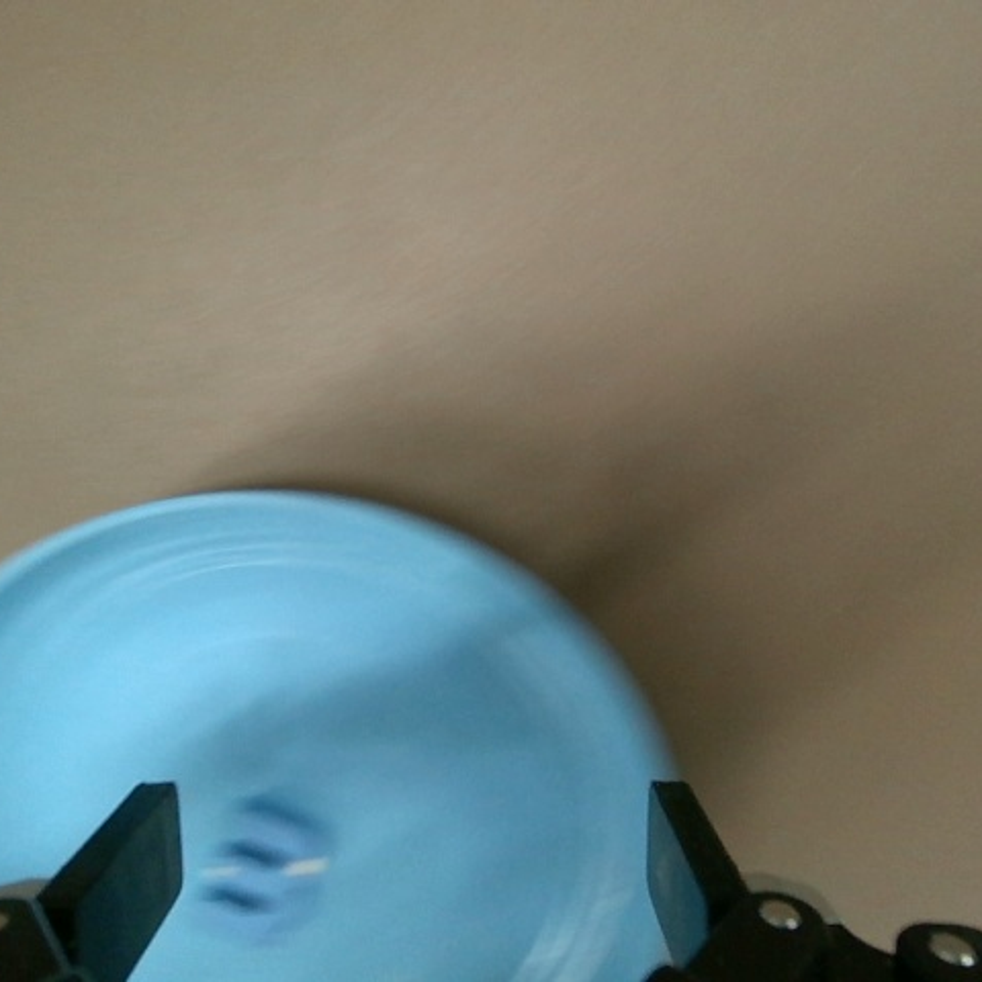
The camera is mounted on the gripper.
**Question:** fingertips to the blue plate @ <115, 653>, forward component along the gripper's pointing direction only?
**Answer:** 1.4 inches

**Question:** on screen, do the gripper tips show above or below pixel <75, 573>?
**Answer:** Below

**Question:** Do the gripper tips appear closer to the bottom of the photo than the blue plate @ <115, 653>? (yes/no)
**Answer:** Yes

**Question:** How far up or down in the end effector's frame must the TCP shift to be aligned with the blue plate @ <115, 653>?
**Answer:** 0.8 inches up

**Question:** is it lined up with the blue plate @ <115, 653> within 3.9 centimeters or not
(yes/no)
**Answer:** No

